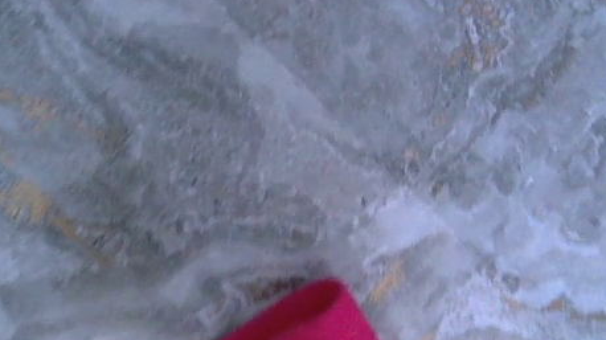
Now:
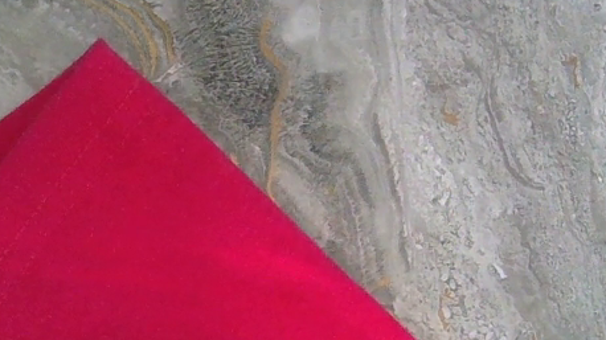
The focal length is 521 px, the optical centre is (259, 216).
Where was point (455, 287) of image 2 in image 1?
out of view
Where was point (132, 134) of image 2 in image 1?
out of view
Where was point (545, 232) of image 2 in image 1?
out of view
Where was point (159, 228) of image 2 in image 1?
out of view
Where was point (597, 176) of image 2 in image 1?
out of view
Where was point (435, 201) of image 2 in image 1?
out of view
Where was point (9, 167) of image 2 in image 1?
out of view
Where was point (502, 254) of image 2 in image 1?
out of view
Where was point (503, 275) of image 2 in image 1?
out of view
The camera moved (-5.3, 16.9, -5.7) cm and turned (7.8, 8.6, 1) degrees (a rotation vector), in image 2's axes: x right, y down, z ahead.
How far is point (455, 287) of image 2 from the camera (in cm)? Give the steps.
Same point in image 1: out of view, so can't triangulate
Depth ≈ 20.1 cm
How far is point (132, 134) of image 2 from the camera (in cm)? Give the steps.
Same point in image 1: out of view, so can't triangulate
Depth ≈ 14.6 cm
